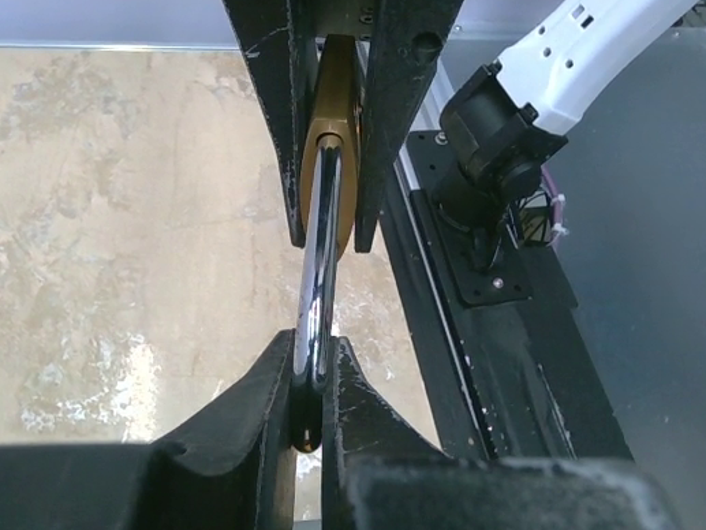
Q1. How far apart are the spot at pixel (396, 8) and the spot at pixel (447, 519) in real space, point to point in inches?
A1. 5.0 inches.

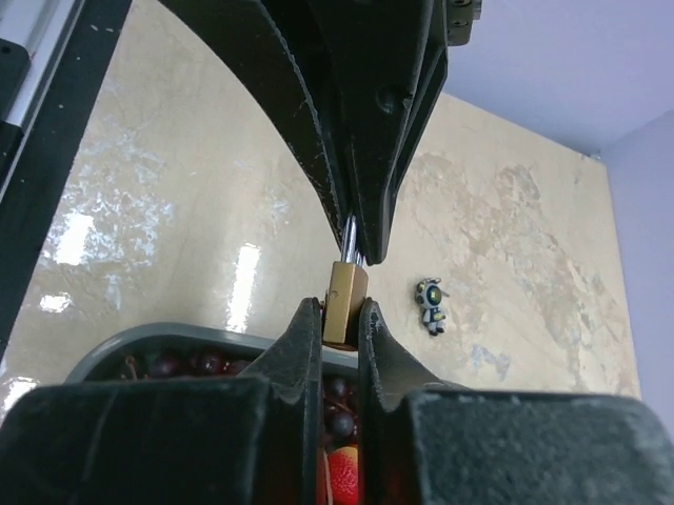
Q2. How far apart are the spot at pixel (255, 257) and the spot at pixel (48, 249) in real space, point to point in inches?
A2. 6.3 inches.

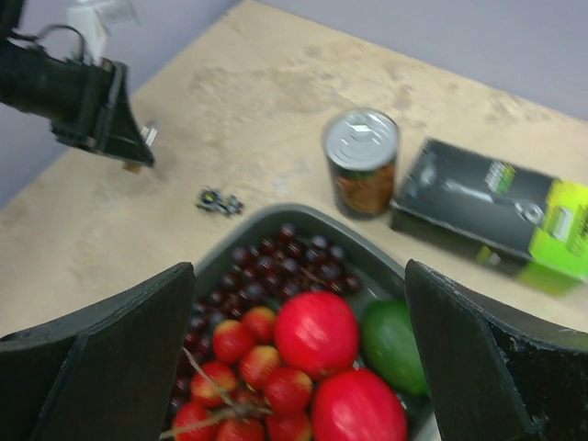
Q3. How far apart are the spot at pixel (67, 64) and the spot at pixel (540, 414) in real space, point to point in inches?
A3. 17.3 inches.

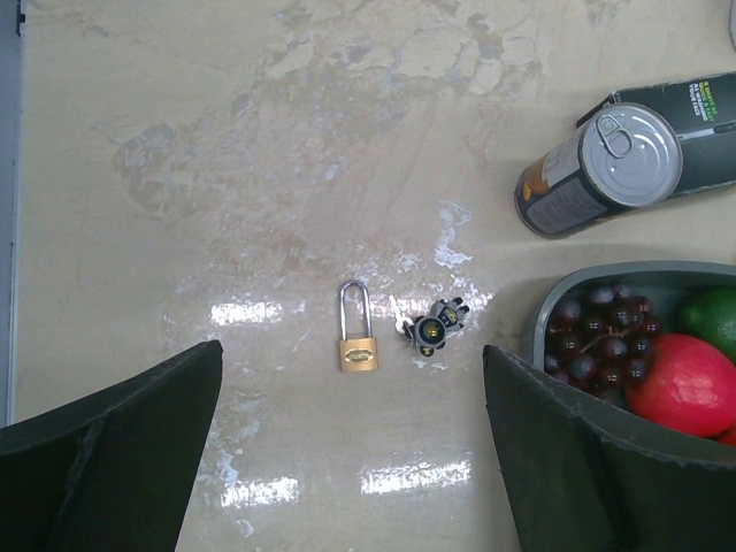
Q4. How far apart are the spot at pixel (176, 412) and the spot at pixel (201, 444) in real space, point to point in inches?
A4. 0.9 inches.

